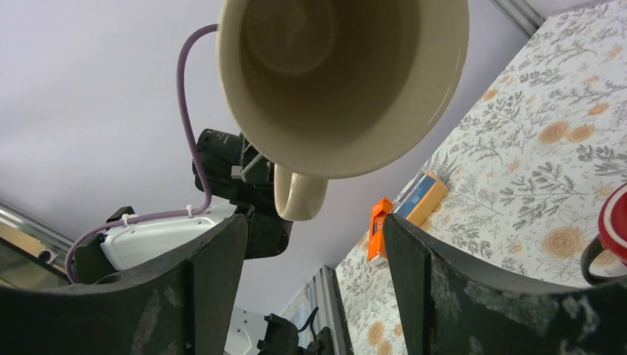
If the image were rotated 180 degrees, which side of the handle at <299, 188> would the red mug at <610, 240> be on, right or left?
Left.
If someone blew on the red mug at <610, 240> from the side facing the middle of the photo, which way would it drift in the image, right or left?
Right.
